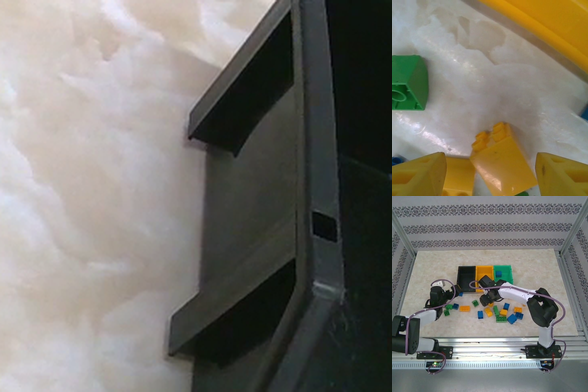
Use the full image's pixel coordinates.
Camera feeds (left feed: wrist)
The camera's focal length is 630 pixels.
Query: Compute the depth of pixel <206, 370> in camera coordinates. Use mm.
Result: The camera is 189mm from pixel <206, 370>.
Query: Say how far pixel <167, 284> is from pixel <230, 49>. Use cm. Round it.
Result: Best guess: 13cm.
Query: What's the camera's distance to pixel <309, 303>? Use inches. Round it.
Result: Somewhere near 5in.
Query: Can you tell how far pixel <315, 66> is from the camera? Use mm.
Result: 177mm or so.
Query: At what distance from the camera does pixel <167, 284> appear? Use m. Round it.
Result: Close to 0.21m.
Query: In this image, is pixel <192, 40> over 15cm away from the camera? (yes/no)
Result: yes
